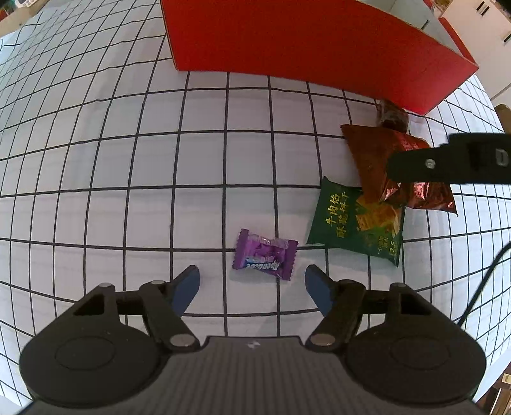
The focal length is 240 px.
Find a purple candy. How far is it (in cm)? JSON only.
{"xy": [265, 255], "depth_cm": 15.9}
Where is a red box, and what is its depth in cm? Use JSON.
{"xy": [303, 48], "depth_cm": 15.6}
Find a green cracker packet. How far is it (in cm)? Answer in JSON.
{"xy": [354, 220], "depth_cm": 16.5}
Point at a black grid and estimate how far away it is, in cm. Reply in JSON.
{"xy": [128, 160], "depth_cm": 17.2}
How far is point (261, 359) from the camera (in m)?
0.053
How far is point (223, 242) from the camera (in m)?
0.166
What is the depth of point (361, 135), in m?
0.177
